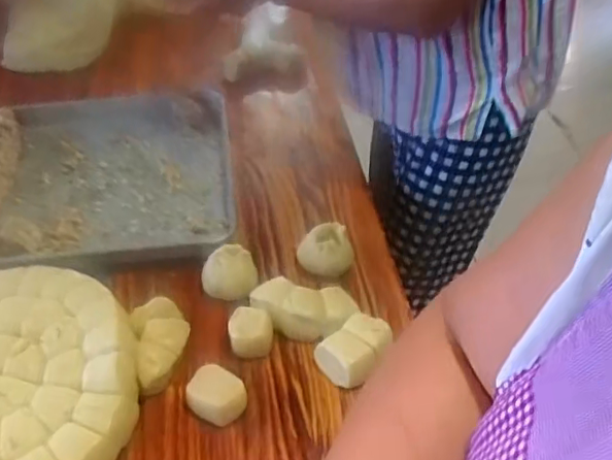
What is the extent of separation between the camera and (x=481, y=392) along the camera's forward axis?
357 millimetres

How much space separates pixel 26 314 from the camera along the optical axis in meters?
0.755

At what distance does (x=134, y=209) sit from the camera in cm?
96.5

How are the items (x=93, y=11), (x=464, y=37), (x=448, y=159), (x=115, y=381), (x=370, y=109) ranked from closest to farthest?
(x=115, y=381)
(x=464, y=37)
(x=448, y=159)
(x=370, y=109)
(x=93, y=11)

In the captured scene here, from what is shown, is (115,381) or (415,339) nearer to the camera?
(415,339)

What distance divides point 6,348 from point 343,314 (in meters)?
0.415

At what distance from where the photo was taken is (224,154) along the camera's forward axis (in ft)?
3.547

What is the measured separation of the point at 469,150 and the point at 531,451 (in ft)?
2.556

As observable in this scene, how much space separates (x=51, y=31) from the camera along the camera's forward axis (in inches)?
50.92

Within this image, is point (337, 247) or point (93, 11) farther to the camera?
point (93, 11)

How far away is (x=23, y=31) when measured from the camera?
128.1 cm

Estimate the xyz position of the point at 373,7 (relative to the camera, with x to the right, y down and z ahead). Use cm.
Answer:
(9.4, -31.1, 84.7)

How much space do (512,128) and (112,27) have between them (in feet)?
2.866

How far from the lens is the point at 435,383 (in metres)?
0.362

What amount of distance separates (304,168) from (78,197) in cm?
38.0

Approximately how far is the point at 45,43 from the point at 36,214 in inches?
21.92

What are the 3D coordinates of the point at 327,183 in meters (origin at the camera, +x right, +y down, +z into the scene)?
(0.037, -0.082, 1.057)

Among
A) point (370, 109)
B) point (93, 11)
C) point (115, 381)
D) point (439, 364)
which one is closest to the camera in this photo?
point (439, 364)

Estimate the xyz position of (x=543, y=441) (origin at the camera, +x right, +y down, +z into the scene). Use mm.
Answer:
(95, 85, 242)

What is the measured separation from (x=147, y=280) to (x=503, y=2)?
2.065 ft

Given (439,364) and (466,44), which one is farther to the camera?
(466,44)

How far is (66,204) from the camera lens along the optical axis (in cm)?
98.4

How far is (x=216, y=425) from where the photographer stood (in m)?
0.702
